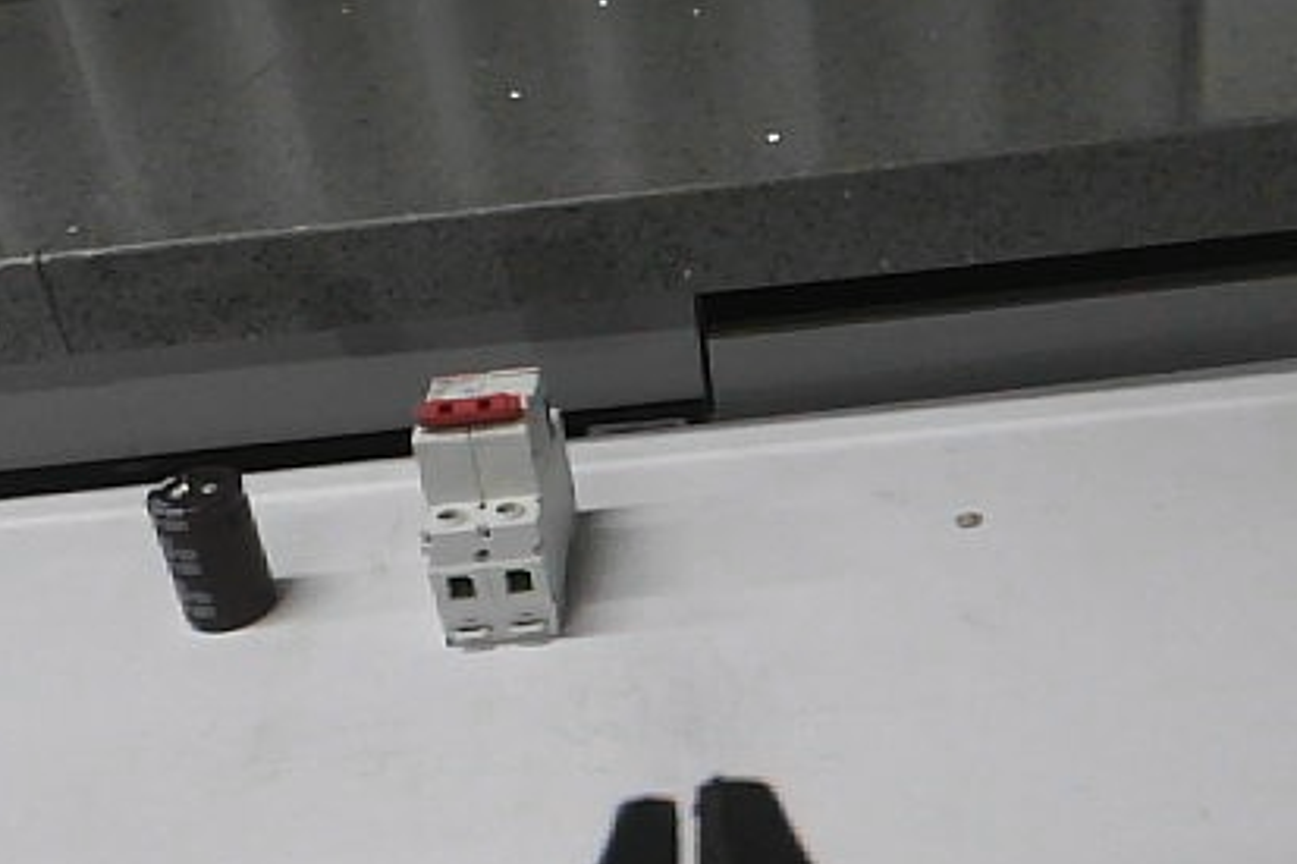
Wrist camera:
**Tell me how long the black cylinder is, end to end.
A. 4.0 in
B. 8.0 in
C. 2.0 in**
C. 2.0 in

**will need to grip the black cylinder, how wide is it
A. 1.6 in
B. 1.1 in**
B. 1.1 in

